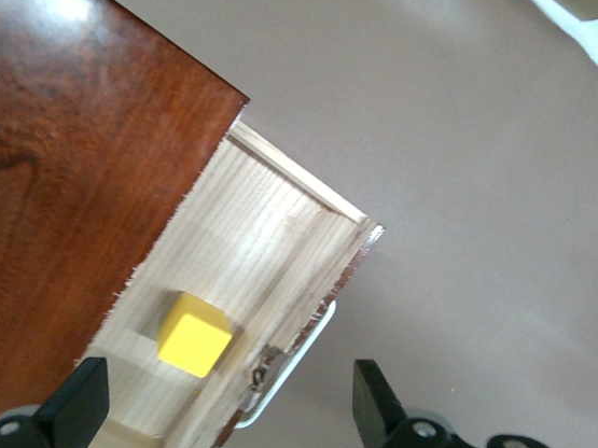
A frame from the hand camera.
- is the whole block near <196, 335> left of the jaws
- yes
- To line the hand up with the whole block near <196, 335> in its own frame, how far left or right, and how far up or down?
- 1.7 in left; 2.1 in down
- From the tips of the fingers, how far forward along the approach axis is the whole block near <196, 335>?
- approximately 7.7 in
